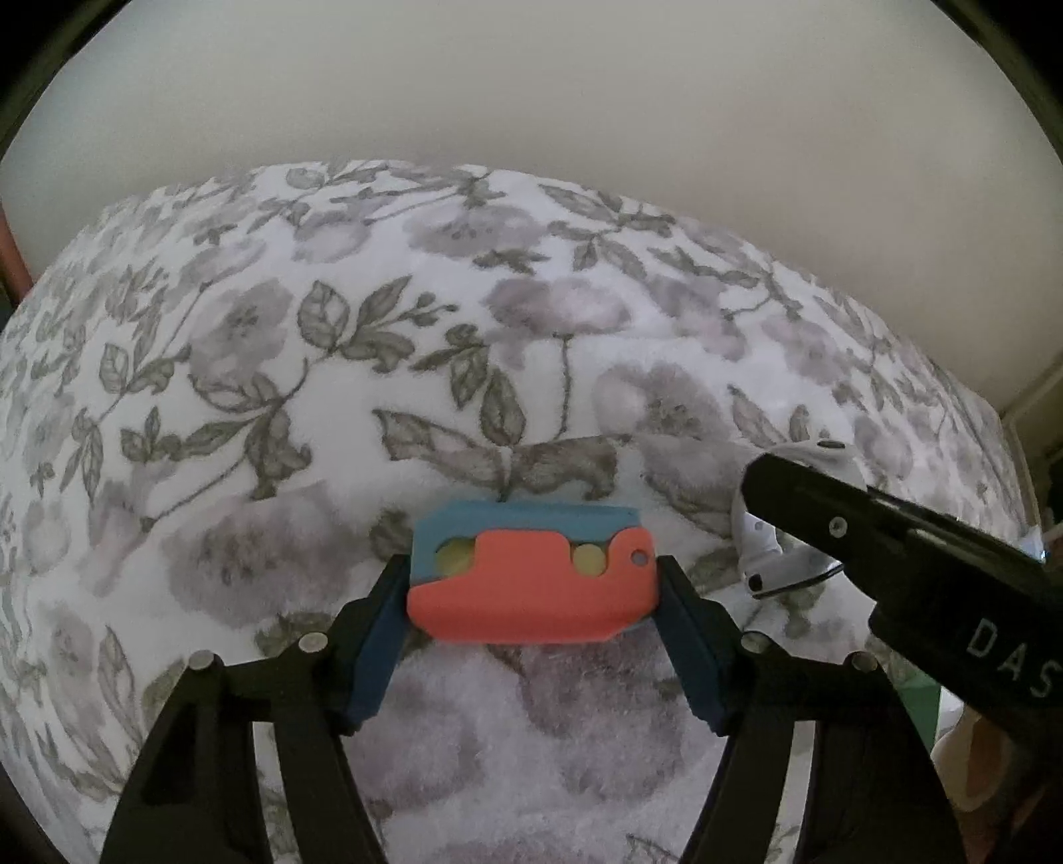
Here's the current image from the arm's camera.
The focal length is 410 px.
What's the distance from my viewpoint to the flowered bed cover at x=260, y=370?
That's 14 centimeters.
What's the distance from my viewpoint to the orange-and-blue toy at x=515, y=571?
That's 10 centimeters.
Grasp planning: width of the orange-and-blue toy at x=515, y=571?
Close to 4 centimeters.
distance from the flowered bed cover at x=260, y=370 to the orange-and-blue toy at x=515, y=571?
Just about 14 centimeters.
